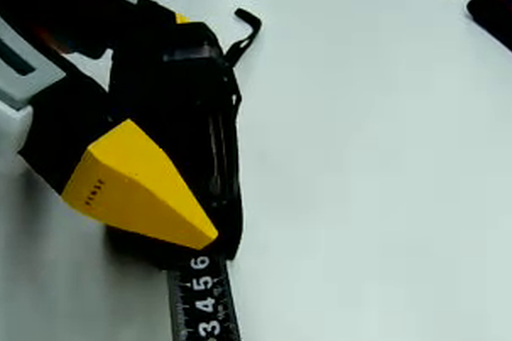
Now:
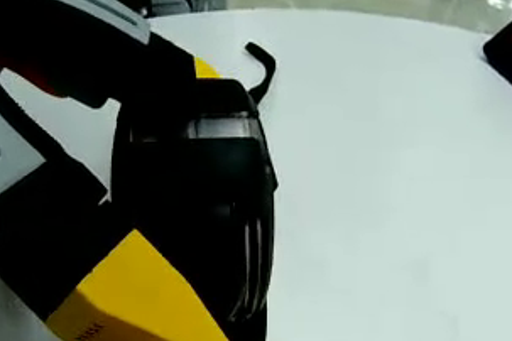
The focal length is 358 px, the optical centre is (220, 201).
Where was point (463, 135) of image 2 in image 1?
[441, 81]
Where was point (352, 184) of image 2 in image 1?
[329, 119]
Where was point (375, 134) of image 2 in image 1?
[354, 79]
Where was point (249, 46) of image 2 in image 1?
[238, 11]
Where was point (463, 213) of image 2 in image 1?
[438, 144]
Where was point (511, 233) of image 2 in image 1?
[487, 164]
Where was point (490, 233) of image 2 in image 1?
[466, 163]
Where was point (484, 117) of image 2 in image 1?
[464, 66]
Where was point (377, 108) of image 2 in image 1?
[357, 58]
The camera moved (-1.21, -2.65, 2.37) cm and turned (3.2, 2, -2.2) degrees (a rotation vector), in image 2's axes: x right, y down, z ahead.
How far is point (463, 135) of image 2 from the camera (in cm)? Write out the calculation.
Match in image 1: (441, 81)
Lens distortion: too large to triangulate
Depth by eye ≈ 22.2 cm
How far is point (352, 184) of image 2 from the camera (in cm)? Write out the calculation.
Match in image 1: (329, 119)
Lens distortion: too large to triangulate
Depth by eye ≈ 18.9 cm
